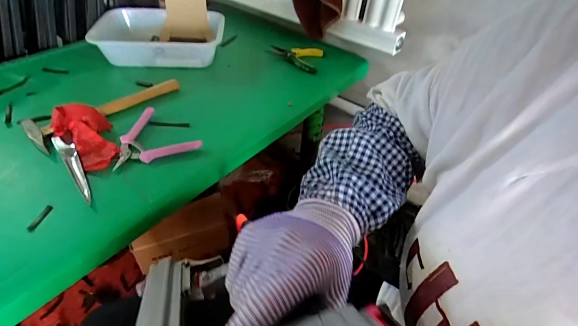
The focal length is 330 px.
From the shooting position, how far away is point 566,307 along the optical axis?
0.591ft

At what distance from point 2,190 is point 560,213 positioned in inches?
25.19

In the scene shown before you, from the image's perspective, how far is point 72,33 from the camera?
81.3cm

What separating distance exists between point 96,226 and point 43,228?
0.216ft

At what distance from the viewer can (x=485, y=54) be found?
10.51 inches

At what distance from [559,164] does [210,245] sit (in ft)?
2.773

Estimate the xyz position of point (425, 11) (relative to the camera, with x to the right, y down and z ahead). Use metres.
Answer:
(0.307, -0.340, 0.738)

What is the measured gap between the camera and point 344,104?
0.945m

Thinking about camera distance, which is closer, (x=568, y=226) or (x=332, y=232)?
(x=568, y=226)

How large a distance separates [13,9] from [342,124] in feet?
2.758

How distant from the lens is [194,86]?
67.9 centimetres

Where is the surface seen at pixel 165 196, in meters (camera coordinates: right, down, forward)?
(-0.181, 0.049, 0.480)

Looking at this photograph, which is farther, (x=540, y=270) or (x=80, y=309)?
(x=80, y=309)

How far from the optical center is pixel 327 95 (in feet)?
2.454

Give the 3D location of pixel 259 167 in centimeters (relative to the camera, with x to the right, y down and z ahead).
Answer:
(-10.3, 1.6, 115.7)

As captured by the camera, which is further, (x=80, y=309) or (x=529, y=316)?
(x=80, y=309)

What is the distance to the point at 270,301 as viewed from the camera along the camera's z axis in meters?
0.198

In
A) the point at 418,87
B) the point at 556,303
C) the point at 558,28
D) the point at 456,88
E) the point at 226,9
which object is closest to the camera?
the point at 556,303

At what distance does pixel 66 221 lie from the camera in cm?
44.7

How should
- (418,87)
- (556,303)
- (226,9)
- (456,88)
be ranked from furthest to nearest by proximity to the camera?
(226,9) > (418,87) > (456,88) > (556,303)

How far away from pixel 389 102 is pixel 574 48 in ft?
0.615

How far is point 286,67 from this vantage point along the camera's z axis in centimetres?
77.3

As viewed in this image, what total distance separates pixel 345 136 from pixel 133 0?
3.553 feet
